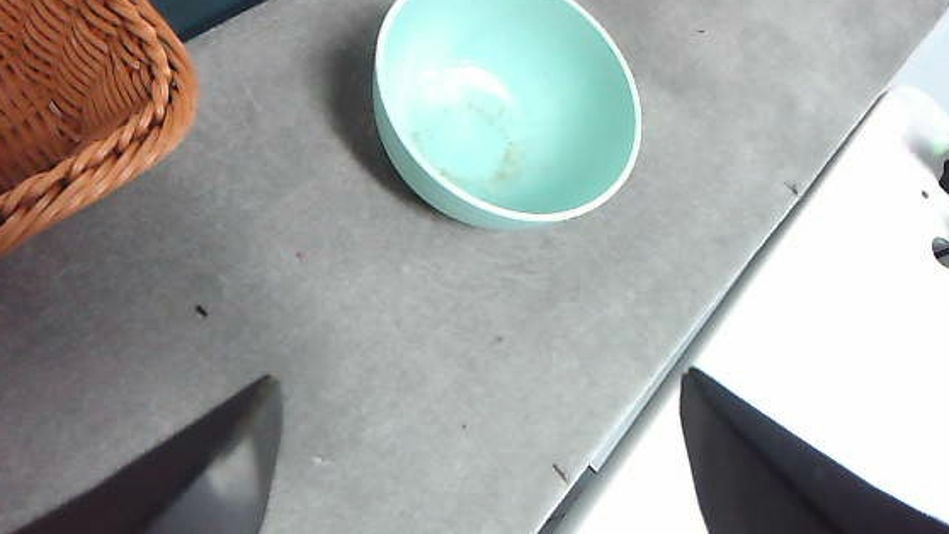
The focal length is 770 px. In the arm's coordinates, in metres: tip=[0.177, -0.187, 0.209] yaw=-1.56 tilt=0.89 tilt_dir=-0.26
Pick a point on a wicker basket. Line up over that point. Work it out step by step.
Wicker basket: at (60, 84)
Where the gripper would land: (322, 523)
Offset right in the picture ≈ -0.116 m
Offset up in the picture ≈ 0.146 m
Picture right, in the arm's axes = (cos(yaw), sin(yaw)) = (cos(-1.56), sin(-1.56)) = (0.011, -1.000)
Picture up, in the arm's axes = (-sin(yaw), cos(yaw)) = (1.000, 0.011)
Move = offset right · picture right + offset up · picture up = -0.116 · (0.011, -1.000) + 0.146 · (1.000, 0.011) = (0.145, 0.118) m
New position = tip + move = (0.177, -0.187) + (0.145, 0.118) = (0.322, -0.069) m
Length of the move = √(0.145² + 0.118²) = 0.187 m
Lined up already (within 0.02 m)? 0.187 ≥ 0.02, so no
